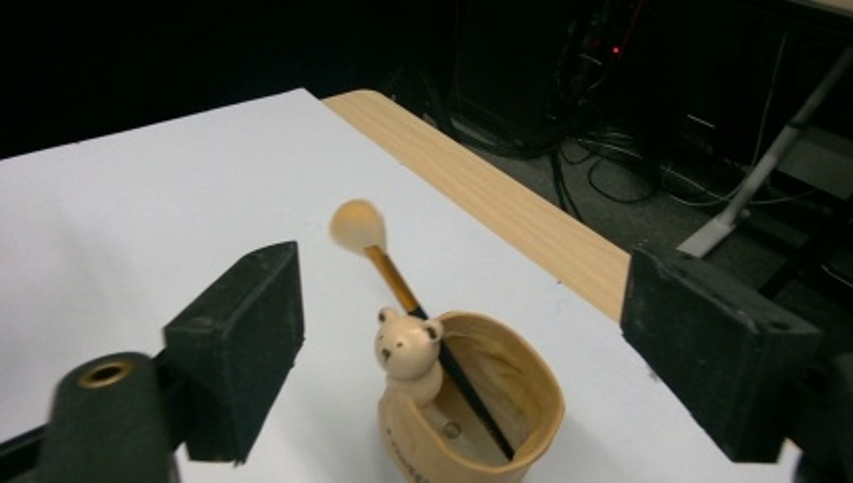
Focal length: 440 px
[INFO] the cream bear camera distance: 0.175 m
[INFO] the cream bear width, estimated: 0.025 m
[INFO] viewer distance to the brush: 0.181 m
